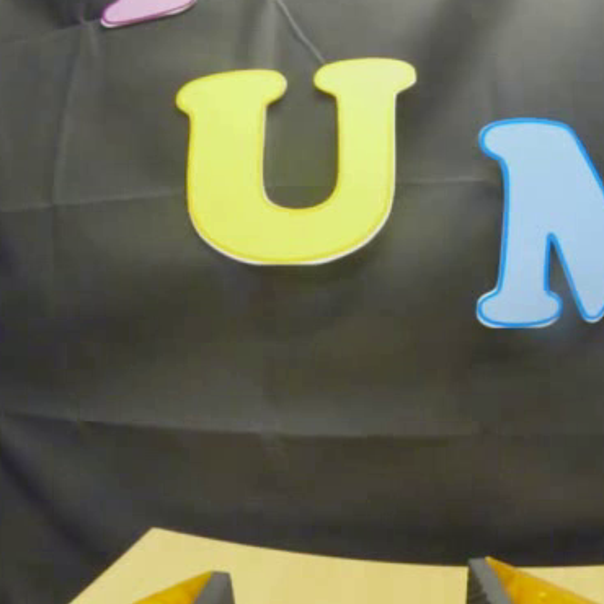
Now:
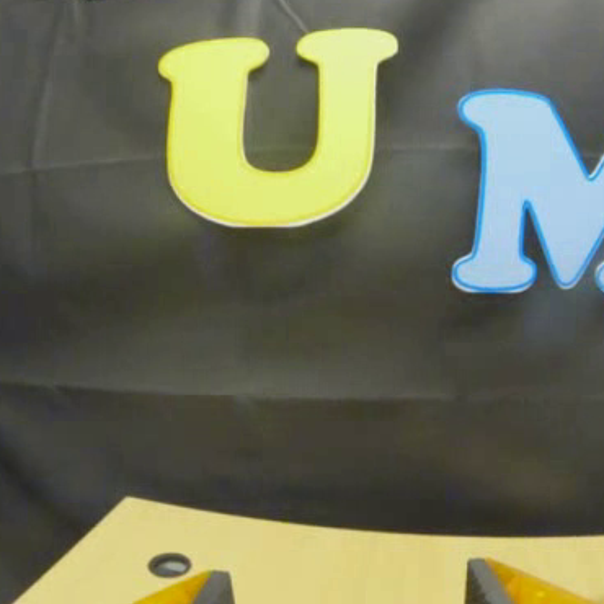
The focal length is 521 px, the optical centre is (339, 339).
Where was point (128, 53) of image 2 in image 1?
[146, 84]
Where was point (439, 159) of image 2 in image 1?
[462, 191]
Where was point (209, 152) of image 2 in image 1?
[230, 188]
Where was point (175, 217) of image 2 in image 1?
[197, 254]
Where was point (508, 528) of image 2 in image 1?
[534, 559]
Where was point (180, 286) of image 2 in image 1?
[204, 322]
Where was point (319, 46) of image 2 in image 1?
[336, 77]
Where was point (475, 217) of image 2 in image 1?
[499, 251]
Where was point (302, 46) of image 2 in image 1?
[320, 77]
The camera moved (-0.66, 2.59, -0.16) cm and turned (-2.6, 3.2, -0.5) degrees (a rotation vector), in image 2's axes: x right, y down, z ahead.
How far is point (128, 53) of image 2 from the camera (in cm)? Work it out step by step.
In image 1: (146, 84)
Lens distortion: too large to triangulate
Estimated depth ≈ 70.1 cm
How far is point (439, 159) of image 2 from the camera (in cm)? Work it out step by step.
In image 1: (462, 191)
Lens distortion: too large to triangulate
Estimated depth ≈ 70.6 cm
